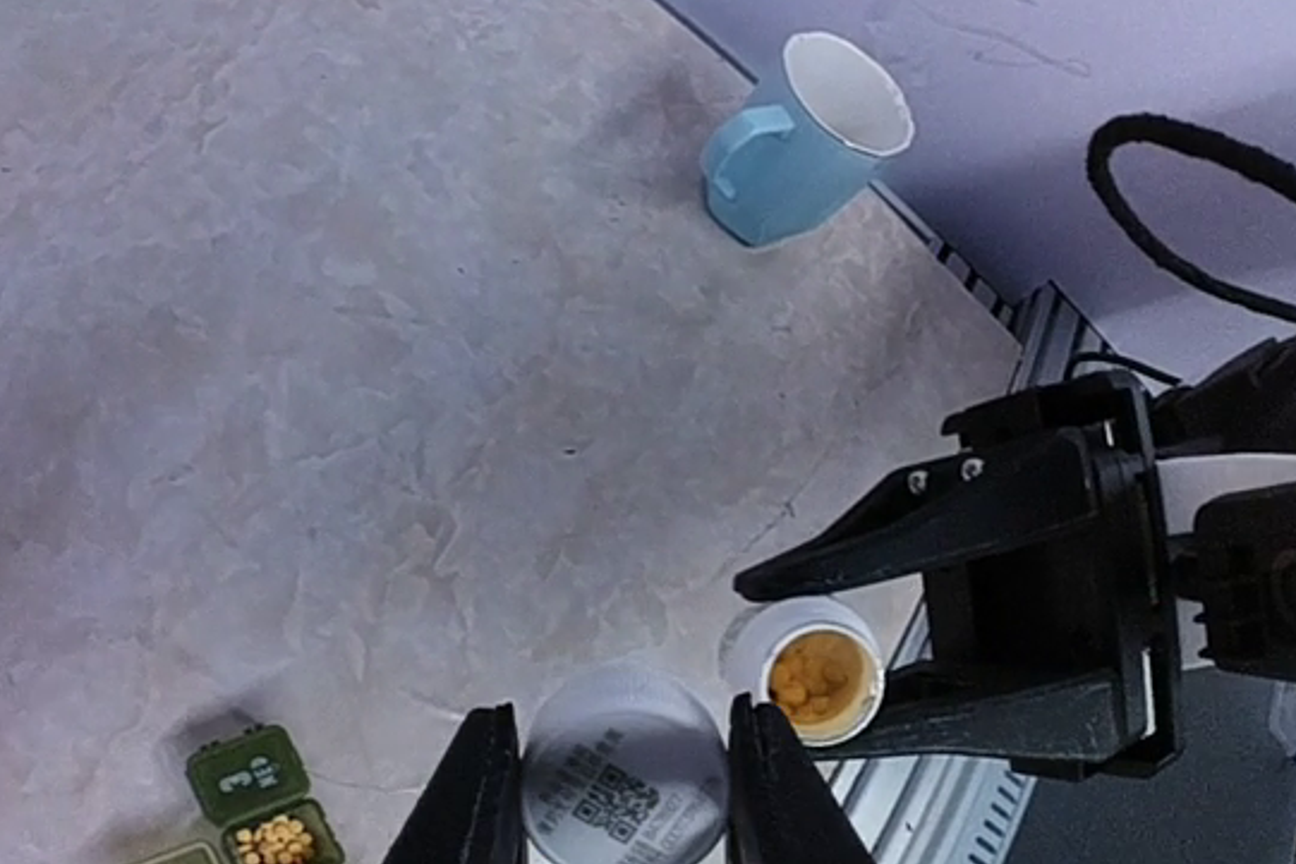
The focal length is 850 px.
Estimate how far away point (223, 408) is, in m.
0.331
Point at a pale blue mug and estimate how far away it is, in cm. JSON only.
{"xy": [798, 142], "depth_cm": 40.2}
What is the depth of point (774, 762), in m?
0.076
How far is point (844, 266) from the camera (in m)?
0.518
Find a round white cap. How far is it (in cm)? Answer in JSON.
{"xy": [624, 779], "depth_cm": 8.7}
